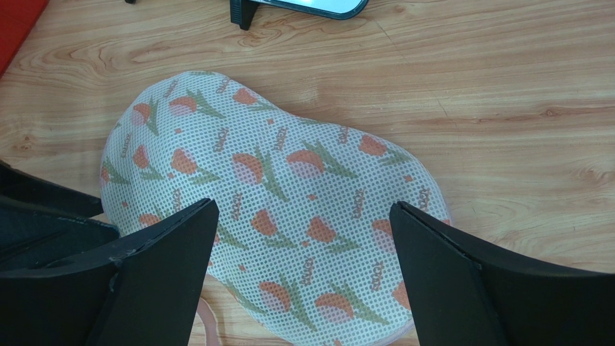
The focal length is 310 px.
The TCP must translate sideways to align with the bag at (274, 195), by 22 mm to the left.
The approach depth from the fingertips to the bag at (274, 195) is about 56 mm.
